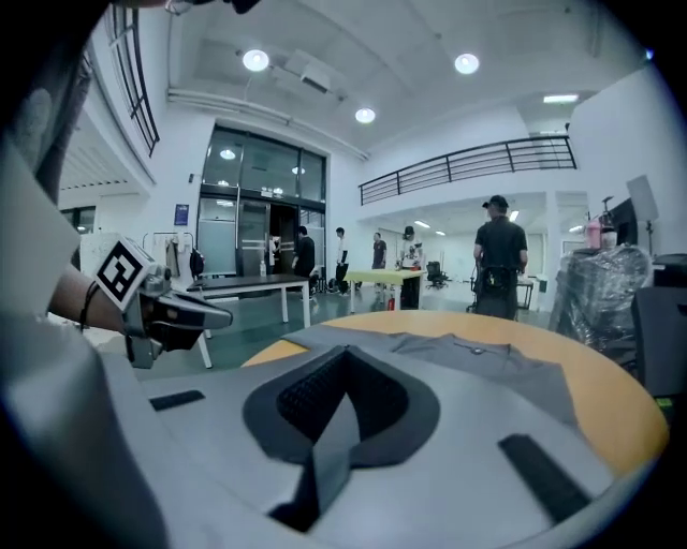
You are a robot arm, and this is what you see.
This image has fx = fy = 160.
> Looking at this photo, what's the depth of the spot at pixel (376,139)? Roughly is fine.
Approx. 458 centimeters.
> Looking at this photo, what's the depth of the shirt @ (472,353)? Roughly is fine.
Approx. 34 centimeters.
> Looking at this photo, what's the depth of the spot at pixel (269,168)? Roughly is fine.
Approx. 387 centimeters.
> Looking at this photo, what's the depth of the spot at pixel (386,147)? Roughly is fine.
Approx. 465 centimeters.
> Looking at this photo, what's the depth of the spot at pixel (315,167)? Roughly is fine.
Approx. 480 centimeters.
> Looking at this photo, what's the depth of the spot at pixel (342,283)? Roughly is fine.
Approx. 458 centimeters.
